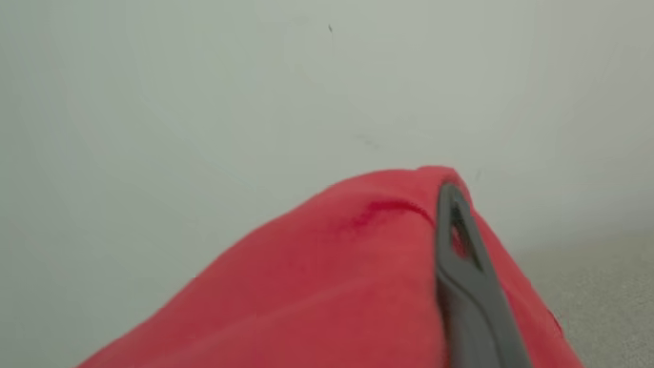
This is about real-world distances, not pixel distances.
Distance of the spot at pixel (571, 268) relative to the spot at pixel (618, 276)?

Approximately 4 cm

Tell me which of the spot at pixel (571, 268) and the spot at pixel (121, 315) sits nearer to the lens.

The spot at pixel (571, 268)

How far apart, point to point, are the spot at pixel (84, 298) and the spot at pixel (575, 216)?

Approximately 75 cm

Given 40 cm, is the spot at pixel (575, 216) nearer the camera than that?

No

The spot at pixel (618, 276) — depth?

Approximately 37 cm

